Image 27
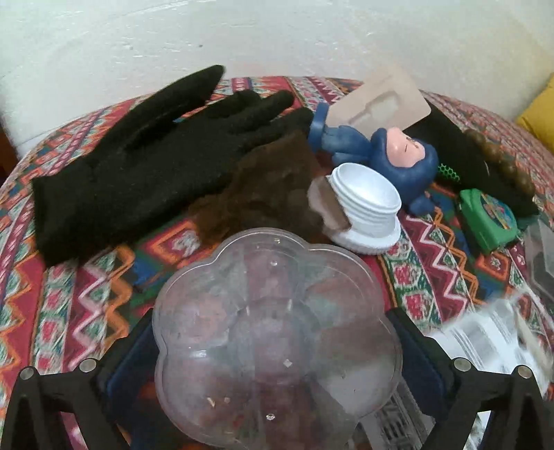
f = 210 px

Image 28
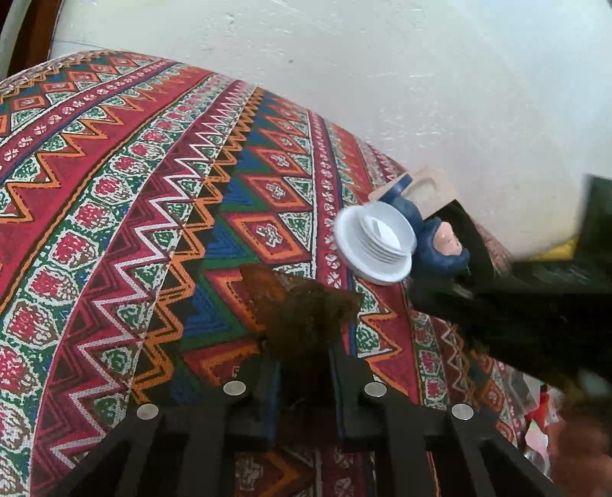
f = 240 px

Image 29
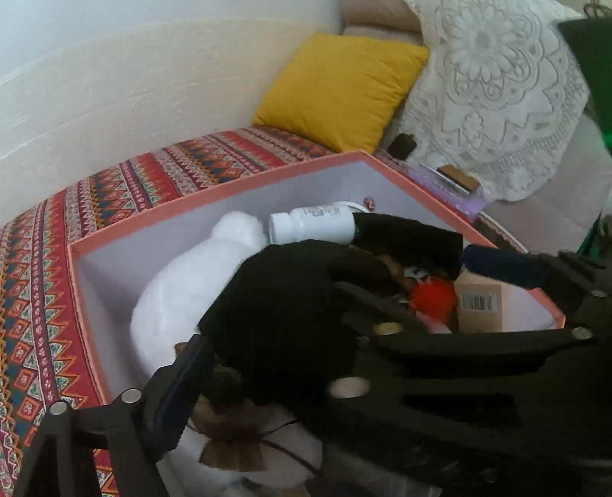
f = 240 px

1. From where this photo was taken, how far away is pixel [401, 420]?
5.2cm
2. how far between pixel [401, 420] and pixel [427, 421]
0.8cm
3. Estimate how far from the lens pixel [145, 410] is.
5.2cm
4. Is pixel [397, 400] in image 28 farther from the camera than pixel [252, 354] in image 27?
no
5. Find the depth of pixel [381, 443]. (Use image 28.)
5.1cm
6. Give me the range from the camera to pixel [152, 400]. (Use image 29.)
5.7cm
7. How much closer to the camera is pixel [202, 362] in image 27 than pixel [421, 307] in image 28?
6.2cm
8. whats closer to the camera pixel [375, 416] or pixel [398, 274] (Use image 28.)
pixel [375, 416]
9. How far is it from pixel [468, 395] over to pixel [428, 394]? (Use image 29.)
1.4cm
